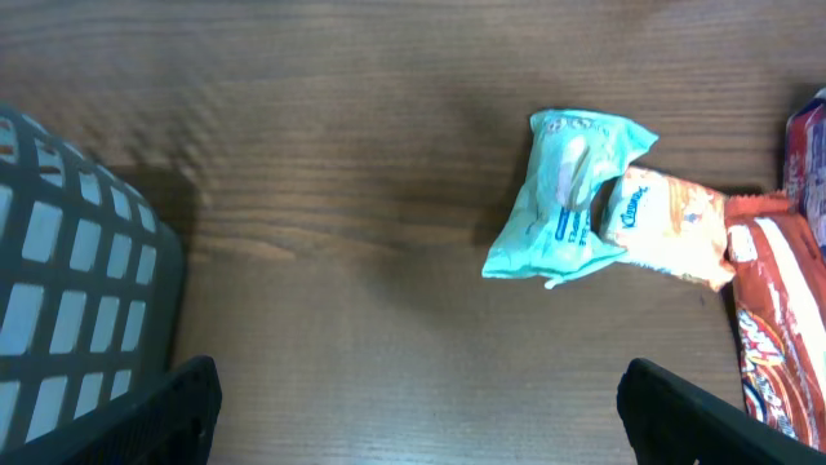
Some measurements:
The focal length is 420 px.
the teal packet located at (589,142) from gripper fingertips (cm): 20
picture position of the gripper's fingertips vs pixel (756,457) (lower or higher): higher
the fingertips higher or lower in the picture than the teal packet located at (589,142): lower
